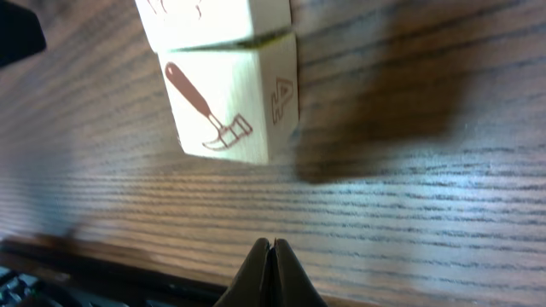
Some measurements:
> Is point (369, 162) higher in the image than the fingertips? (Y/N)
Y
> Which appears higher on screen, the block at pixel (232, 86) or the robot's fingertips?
the block at pixel (232, 86)
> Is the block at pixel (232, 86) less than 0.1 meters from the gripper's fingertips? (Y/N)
Y
